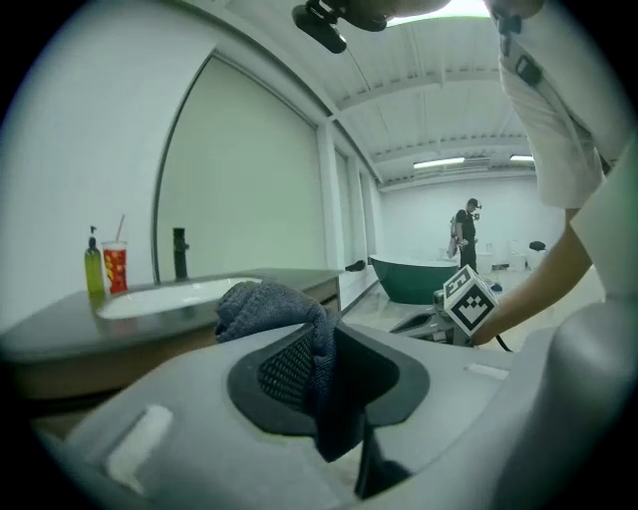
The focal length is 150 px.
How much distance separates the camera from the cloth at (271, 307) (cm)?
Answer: 9.2 centimetres
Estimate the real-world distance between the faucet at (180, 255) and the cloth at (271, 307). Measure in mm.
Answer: 525 millimetres
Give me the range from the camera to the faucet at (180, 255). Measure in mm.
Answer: 390 millimetres
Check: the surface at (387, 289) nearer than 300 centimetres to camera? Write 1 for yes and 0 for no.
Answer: 1
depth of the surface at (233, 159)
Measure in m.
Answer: 0.839 metres
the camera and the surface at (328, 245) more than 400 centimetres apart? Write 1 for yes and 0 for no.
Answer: 0
